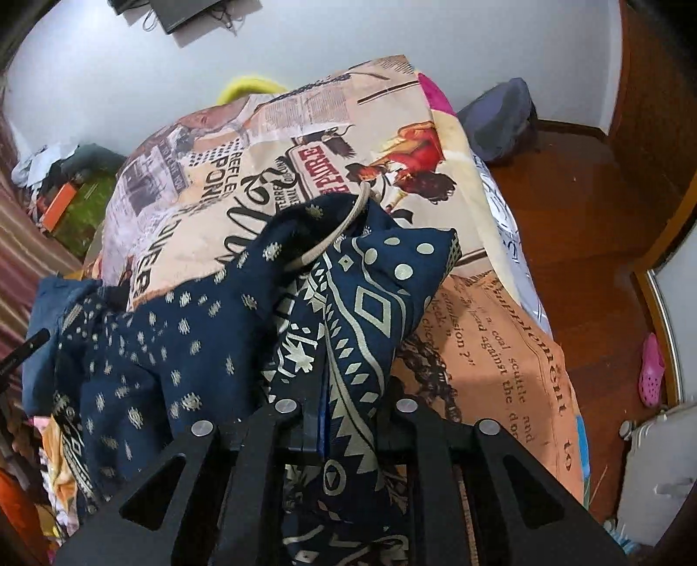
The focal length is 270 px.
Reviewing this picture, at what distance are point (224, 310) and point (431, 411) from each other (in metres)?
0.120

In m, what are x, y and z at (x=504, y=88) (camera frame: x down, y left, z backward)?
(-0.827, -0.677, -0.721)

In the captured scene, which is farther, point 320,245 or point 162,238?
point 162,238

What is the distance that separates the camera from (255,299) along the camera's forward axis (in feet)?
0.470

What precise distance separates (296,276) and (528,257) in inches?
34.65

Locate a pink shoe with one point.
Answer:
(652, 370)

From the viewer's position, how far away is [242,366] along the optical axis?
0.125 meters

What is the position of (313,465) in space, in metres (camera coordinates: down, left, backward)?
(0.051, 0.008, -0.065)

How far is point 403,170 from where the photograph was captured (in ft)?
1.089

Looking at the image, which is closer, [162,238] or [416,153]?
[162,238]

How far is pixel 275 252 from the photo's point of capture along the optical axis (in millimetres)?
152

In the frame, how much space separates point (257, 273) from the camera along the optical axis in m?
0.148

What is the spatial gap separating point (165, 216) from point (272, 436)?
419 millimetres

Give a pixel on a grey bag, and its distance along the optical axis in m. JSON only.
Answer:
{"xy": [501, 118], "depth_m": 0.789}

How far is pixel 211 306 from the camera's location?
0.494 ft

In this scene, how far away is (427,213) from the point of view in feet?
0.970

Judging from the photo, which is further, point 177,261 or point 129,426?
point 177,261

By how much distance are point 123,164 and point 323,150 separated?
52.9 centimetres

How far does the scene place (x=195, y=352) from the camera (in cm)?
13.7
